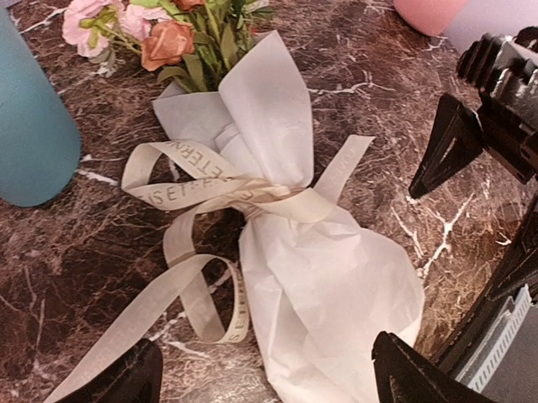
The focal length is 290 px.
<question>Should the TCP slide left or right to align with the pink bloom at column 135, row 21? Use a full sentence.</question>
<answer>Compared with the jaws, the pink bloom at column 135, row 21 is off to the left.</answer>
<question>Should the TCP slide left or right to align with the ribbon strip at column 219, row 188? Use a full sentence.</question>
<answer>Compared with the jaws, the ribbon strip at column 219, row 188 is off to the left.</answer>
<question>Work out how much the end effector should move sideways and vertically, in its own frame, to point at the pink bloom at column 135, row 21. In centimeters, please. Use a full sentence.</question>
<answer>The in-plane displacement from the gripper axis to the pink bloom at column 135, row 21 amounts to 13.2 centimeters left and 16.0 centimeters up.</answer>
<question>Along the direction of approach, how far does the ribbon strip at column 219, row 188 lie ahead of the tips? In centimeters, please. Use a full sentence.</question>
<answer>The gripper's remaining advance to be level with the ribbon strip at column 219, row 188 is 11.7 centimeters.</answer>
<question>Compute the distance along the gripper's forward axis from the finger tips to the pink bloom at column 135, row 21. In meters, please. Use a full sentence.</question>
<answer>The forward distance from the fingertips along the tool axis to the pink bloom at column 135, row 21 is 0.225 meters.</answer>
